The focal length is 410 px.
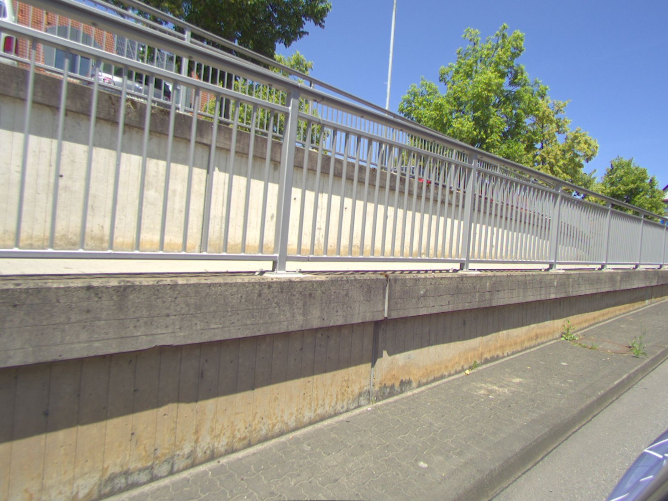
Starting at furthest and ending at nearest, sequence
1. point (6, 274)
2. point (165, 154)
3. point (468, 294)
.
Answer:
point (165, 154) > point (468, 294) > point (6, 274)

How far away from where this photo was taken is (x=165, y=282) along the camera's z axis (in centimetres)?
216

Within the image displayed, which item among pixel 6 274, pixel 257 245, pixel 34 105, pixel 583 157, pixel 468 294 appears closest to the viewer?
pixel 34 105

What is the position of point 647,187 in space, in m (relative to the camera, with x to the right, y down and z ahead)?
(25.49, -4.92, 34.30)

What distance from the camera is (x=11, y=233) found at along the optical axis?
4.67 metres

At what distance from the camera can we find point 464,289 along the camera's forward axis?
4165 millimetres

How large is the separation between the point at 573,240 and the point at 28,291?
701cm

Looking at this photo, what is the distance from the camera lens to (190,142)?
604cm

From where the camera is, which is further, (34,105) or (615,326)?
(615,326)

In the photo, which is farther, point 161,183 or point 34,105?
point 161,183

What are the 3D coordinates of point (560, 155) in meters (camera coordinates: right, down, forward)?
(13.51, -5.44, 24.99)

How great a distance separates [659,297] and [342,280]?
10.7 m

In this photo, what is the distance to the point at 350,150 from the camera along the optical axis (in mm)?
3259

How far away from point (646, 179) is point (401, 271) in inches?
1633

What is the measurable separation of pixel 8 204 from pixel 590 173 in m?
30.1

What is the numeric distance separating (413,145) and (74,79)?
2672mm

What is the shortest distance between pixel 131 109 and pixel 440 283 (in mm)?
2848

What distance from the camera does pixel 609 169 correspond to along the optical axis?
122 ft

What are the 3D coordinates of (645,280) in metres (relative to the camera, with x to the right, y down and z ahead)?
(6.49, 0.60, 8.82)

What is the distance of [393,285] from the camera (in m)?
3.43

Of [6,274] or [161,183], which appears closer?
[6,274]

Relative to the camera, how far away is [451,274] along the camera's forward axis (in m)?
3.98

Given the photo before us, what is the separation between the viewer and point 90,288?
1.93 metres
